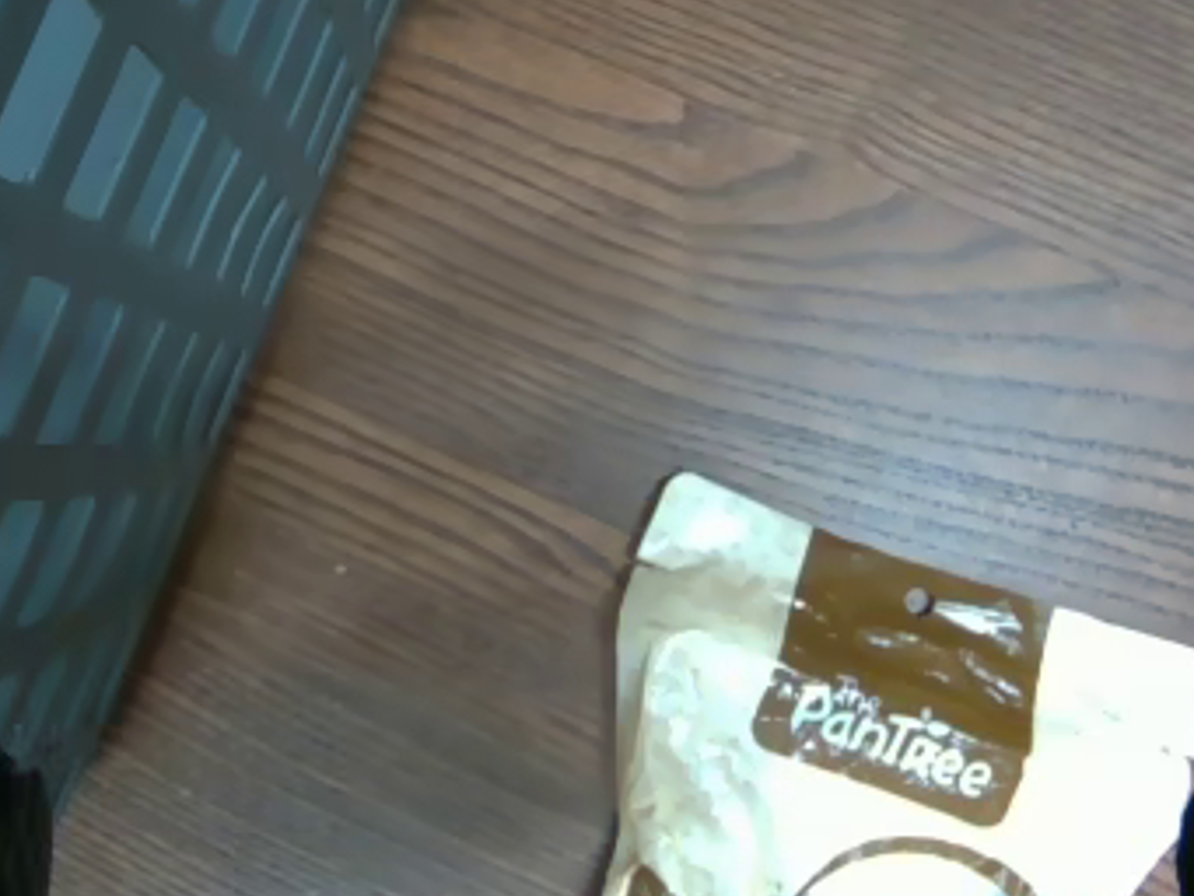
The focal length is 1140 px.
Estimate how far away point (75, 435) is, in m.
0.204
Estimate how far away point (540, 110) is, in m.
0.337
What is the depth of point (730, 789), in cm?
29.9
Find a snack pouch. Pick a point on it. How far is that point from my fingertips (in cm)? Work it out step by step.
Where the fingertips would meet: pixel (564, 808), depth ≈ 9.5 cm
Snack pouch: pixel (908, 740), depth ≈ 30.0 cm
Forward = object depth - fingertip depth = 30.0 - 9.5 = 20.5 cm
Right of the fingertips ≈ 8.9 cm
Down from the fingertips ≈ 5.5 cm
Total distance = √(forward² + right² + down²) = √(20.5² + 8.9² + 5.5²) = 23.0 cm
